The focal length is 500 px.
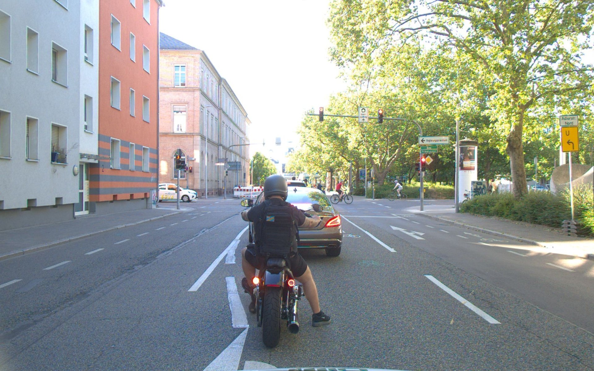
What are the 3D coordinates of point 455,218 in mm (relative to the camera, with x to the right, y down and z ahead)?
(6887, 1556, 22414)

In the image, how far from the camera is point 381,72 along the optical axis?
935 inches

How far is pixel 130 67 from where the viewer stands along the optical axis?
2582 cm

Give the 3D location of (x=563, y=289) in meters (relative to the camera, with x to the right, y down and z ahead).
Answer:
(4.02, 1.56, 7.66)

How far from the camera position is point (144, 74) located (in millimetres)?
28213

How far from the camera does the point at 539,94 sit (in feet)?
70.5

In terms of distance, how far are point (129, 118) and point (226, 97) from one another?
40.8 m

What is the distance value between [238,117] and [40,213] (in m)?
63.8

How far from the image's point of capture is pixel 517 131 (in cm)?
2101

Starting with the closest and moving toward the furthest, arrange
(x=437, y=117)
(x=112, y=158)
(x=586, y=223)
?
(x=586, y=223), (x=112, y=158), (x=437, y=117)

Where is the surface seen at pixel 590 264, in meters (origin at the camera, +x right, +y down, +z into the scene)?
(5.97, 1.61, 10.32)

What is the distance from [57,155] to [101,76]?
18.2ft

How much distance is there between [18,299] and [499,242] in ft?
39.2

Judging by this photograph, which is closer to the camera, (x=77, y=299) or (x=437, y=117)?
(x=77, y=299)

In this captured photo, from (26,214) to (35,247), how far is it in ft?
15.6

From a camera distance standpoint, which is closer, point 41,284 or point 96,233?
point 41,284

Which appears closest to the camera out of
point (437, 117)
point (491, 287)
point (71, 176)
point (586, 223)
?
point (491, 287)

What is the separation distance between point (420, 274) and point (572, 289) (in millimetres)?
2304

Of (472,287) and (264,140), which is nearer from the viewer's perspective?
(472,287)

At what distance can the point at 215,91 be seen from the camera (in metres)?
58.2

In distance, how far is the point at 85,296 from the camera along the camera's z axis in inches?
278

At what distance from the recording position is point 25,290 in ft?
24.2

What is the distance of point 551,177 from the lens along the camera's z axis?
18.3 metres
